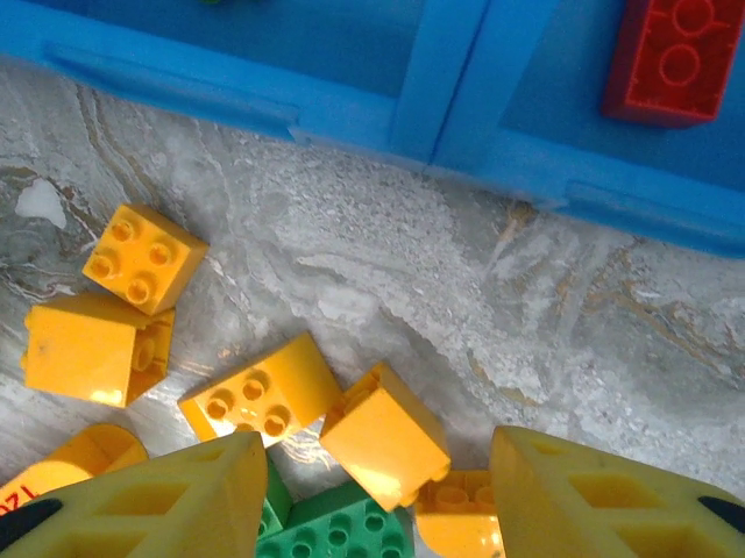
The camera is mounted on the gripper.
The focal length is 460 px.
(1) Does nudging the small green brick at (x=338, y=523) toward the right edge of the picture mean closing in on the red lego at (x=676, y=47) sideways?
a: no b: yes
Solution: b
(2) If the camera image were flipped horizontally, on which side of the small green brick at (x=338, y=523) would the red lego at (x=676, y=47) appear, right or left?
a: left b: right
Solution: a
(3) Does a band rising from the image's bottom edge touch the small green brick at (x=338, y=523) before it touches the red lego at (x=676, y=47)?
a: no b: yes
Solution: b
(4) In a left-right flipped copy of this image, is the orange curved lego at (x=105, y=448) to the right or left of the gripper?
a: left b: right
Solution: b
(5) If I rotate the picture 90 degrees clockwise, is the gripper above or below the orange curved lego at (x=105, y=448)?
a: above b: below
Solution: b
